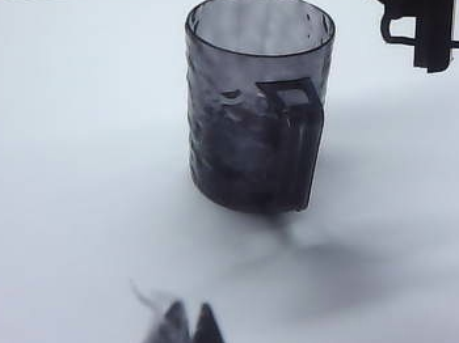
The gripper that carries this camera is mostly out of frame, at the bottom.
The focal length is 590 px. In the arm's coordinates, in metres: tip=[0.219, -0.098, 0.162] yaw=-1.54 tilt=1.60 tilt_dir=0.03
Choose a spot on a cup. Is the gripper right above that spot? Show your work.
Cup: pixel (248, 159)
Going straight down, the gripper lands: below the image
Error right in the image ≈ 0.009 m
Error up in the image ≈ 0.185 m
Image right, in the arm's axes = (cos(yaw), sin(yaw)) = (cos(-1.54), sin(-1.54)) = (0.031, -1.000)
Image up, in the arm's axes = (-sin(yaw), cos(yaw)) = (1.000, 0.031)
Move = error right × image right + error up × image up = 0.009 × (0.031, -1.000) + 0.185 × (1.000, 0.031) = (0.185, -0.003) m
Target = tip + move = (0.219, -0.098) + (0.185, -0.003) = (0.404, -0.101) m
Length of the move = √(0.185² + (-0.003)²) = 0.185 m
Lined up (within 0.02 m)? 0.185 ≥ 0.02, so no
